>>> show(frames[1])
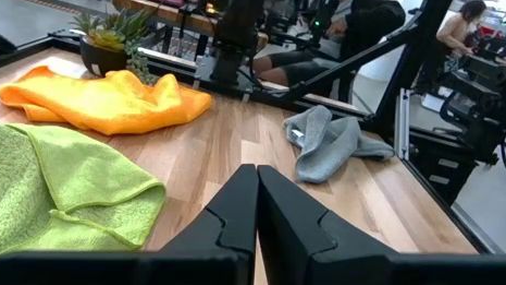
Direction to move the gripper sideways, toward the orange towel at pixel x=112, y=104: left.
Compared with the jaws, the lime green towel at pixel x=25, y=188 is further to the left in the image.
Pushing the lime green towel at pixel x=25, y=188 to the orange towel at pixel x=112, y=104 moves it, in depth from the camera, farther
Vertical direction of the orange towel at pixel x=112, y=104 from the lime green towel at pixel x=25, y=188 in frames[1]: up
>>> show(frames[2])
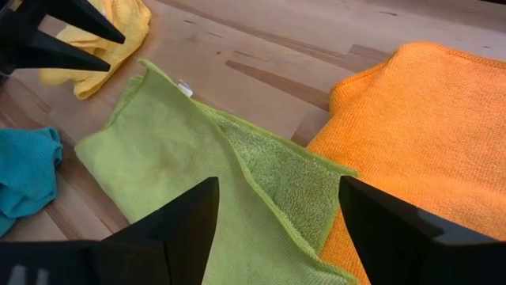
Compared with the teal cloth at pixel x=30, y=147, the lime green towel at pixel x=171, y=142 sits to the right in the photo.
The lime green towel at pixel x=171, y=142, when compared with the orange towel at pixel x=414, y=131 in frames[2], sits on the left.
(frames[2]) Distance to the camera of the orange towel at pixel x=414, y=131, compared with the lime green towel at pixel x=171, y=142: closer.
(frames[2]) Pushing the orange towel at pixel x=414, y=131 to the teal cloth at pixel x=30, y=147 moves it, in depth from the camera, farther
